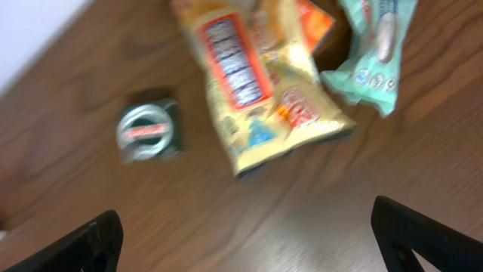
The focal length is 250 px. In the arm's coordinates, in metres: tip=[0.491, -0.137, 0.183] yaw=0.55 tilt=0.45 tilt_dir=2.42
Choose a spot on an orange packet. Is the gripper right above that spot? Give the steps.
Orange packet: at (313, 19)
Where the gripper would land: (263, 164)
Offset right in the image ≈ 0.051 m
Offset up in the image ≈ 0.150 m
Image right, in the arm's axes = (cos(yaw), sin(yaw)) = (cos(0.55), sin(0.55)) = (0.853, 0.523)
Image up, in the arm's axes = (-sin(yaw), cos(yaw)) = (-0.523, 0.853)
Move = offset right * image right + offset up * image up = 0.051 * (0.853, 0.523) + 0.150 * (-0.523, 0.853) = (-0.035, 0.155) m
Goal = tip + move = (0.491, -0.137) + (-0.035, 0.155) = (0.456, 0.018) m
Distance to move = sqrt((-0.035)^2 + 0.155^2) = 0.159 m
Lined up (within 0.02 m)? 0.159 >= 0.02, so no
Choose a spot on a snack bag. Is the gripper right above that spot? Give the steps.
Snack bag: at (256, 84)
Where the gripper would land: (263, 164)
Offset right in the image ≈ -0.004 m
Offset up in the image ≈ 0.082 m
Image right, in the arm's axes = (cos(yaw), sin(yaw)) = (cos(0.55), sin(0.55)) = (0.853, 0.523)
Image up, in the arm's axes = (-sin(yaw), cos(yaw)) = (-0.523, 0.853)
Move = offset right * image right + offset up * image up = -0.004 * (0.853, 0.523) + 0.082 * (-0.523, 0.853) = (-0.046, 0.068) m
Goal = tip + move = (0.491, -0.137) + (-0.046, 0.068) = (0.445, -0.069) m
Distance to move = sqrt((-0.046)^2 + 0.068^2) = 0.082 m
Lined up (within 0.02 m)? 0.082 >= 0.02, so no
